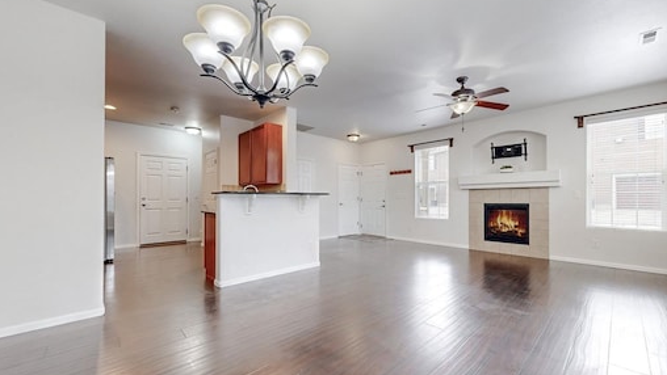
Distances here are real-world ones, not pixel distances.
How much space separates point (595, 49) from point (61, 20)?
206 inches

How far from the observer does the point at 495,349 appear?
2023mm

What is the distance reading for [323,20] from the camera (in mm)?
2772

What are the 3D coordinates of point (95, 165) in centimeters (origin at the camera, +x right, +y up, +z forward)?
(-214, 19, 287)

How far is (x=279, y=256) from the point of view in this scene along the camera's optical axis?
4241 mm

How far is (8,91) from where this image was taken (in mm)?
2568

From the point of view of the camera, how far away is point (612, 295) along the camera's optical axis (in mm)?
3038

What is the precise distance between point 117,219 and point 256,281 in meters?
4.61

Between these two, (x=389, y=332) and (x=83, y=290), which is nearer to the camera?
(x=389, y=332)

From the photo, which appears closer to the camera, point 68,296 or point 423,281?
point 68,296

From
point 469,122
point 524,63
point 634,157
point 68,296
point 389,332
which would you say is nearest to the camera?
point 389,332

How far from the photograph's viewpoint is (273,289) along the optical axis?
11.6 ft

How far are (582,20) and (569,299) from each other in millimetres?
2761

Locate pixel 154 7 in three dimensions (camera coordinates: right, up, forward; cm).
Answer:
(-151, 153, 270)

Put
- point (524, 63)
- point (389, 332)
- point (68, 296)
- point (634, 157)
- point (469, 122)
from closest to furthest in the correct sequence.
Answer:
point (389, 332), point (68, 296), point (524, 63), point (634, 157), point (469, 122)

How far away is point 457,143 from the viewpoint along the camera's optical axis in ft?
21.0

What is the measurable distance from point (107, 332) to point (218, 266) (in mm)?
1298

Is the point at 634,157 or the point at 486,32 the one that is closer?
the point at 486,32

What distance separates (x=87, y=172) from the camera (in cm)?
284

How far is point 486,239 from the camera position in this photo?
19.1ft

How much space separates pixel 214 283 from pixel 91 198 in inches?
62.8

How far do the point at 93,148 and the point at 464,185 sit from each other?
5.95 meters

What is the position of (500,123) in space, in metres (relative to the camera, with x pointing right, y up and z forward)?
(3.35, 1.25, 5.72)
